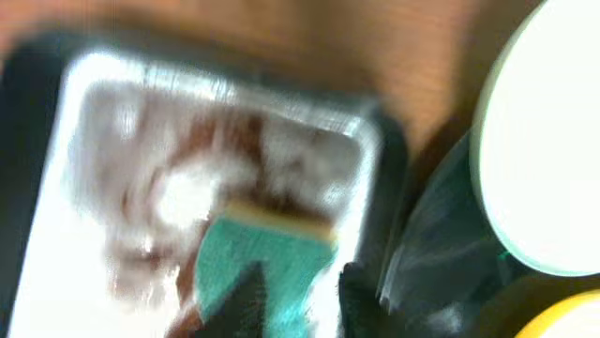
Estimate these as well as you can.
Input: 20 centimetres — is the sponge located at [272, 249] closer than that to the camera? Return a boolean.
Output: True
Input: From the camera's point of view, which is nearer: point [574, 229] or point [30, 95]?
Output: Between point [30, 95] and point [574, 229], the nearer to the camera turns out to be point [30, 95].
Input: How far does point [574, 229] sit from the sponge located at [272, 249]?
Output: The sponge located at [272, 249] and point [574, 229] sit about 18.8 centimetres from each other.
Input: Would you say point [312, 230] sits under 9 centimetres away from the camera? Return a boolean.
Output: False
